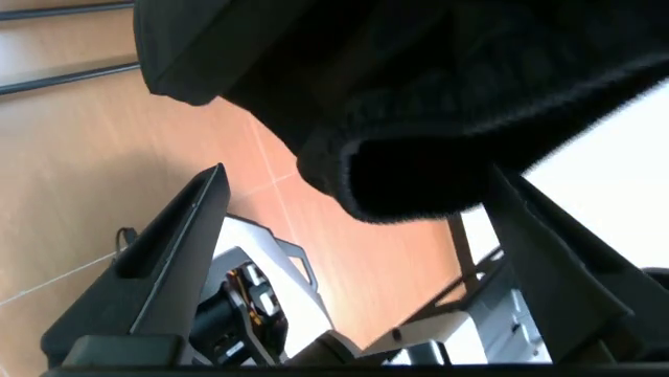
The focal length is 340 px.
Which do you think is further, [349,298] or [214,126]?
[349,298]

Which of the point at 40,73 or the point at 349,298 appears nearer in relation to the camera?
the point at 40,73

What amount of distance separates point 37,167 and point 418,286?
1505mm

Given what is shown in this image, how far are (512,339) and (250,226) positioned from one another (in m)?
0.659

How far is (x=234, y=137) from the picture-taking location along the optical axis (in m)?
1.149

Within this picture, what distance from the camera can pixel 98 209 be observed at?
0.932m

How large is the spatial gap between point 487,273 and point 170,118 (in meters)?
0.971

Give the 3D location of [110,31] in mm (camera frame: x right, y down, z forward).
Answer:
(-614, -435, 949)

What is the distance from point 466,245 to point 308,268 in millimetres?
1022

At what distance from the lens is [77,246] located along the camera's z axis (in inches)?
35.53

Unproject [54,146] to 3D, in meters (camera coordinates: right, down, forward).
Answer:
(-0.715, -0.109, 0.881)

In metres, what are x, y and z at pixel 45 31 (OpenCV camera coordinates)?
(-0.728, -0.398, 0.871)

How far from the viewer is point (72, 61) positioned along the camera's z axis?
901mm

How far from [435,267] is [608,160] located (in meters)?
0.857

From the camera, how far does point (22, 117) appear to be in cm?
84.7

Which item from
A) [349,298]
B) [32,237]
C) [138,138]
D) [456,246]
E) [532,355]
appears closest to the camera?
[532,355]

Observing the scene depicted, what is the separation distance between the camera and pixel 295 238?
1.272 m

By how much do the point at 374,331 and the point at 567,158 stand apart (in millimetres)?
1028

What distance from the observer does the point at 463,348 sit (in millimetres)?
366

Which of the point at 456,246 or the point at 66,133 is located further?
the point at 456,246

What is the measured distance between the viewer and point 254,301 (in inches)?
39.20

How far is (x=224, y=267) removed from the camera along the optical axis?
2.812 ft

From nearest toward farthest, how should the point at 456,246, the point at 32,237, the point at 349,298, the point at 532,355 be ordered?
the point at 532,355 → the point at 32,237 → the point at 349,298 → the point at 456,246
